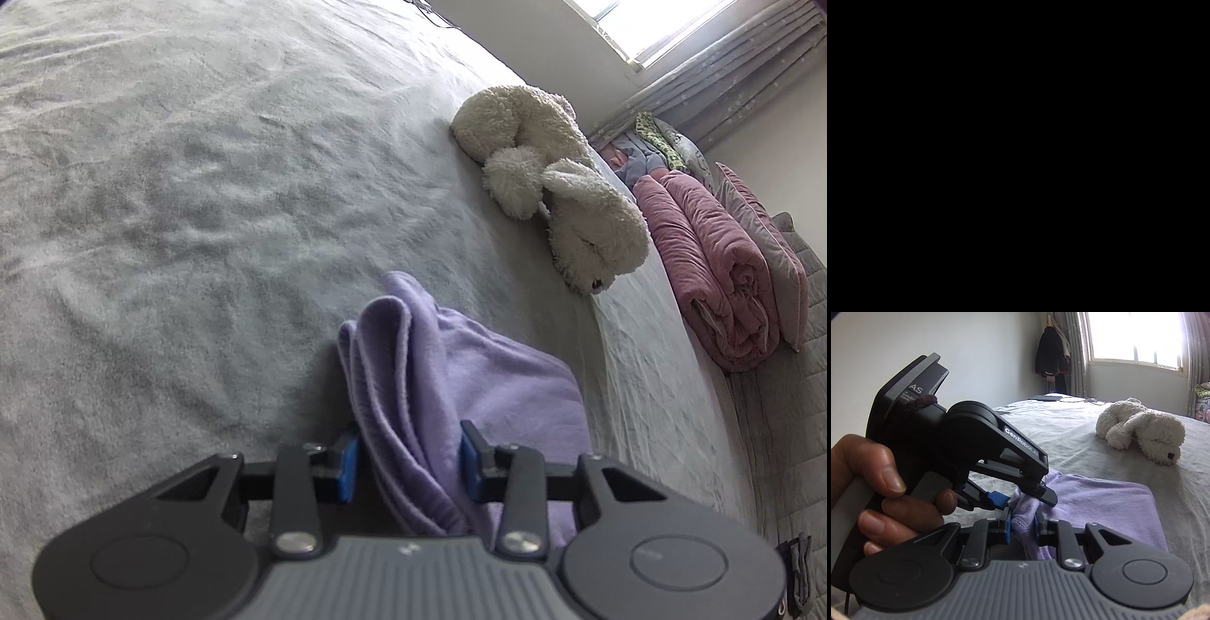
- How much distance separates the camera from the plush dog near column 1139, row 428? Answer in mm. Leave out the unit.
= 330
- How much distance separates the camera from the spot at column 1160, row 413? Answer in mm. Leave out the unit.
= 297
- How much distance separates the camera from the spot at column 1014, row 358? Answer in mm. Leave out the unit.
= 1852
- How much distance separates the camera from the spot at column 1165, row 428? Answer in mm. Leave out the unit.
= 272
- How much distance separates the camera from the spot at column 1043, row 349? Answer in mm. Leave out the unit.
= 1933
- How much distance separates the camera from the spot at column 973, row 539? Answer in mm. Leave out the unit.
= 73
